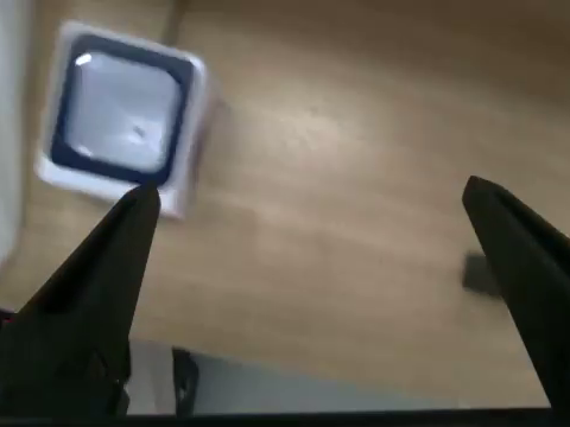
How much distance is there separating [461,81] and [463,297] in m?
0.193

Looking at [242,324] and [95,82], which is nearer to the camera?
[95,82]

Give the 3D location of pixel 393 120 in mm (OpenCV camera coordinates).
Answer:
(93, -80, 334)

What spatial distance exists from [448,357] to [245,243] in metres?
0.210

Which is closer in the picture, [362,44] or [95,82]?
[95,82]

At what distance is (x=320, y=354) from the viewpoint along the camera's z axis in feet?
1.079

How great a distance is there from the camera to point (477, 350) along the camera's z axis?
1.156 feet

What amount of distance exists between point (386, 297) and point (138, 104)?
24.8cm

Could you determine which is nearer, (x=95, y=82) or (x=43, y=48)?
(x=95, y=82)

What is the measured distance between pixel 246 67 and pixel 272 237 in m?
0.141

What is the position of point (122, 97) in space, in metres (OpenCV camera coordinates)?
(-0.102, -0.073, 0.241)

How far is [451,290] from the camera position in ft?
1.138

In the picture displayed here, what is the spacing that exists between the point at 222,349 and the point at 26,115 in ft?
0.791

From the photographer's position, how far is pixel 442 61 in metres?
0.341

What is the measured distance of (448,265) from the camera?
0.346 metres

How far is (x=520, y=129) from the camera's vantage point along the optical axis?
35.6cm

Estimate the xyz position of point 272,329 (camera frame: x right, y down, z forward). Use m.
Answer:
(-0.010, 0.096, 0.321)

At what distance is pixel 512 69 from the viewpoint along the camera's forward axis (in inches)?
13.89

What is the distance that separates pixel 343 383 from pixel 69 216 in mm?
265

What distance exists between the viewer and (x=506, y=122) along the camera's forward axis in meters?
0.353

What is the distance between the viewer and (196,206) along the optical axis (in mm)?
309
